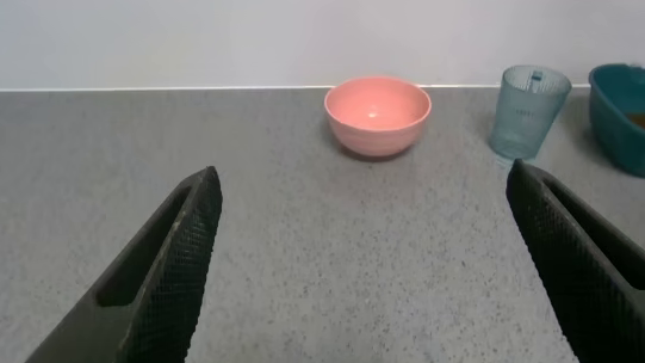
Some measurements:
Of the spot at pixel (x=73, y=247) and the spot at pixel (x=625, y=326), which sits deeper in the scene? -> the spot at pixel (x=73, y=247)
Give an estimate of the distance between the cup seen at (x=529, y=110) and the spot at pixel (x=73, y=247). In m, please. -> 0.591 meters
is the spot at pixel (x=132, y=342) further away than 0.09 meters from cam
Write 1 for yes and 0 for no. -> 0
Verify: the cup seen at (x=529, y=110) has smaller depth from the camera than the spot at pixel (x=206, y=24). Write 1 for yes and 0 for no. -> 1
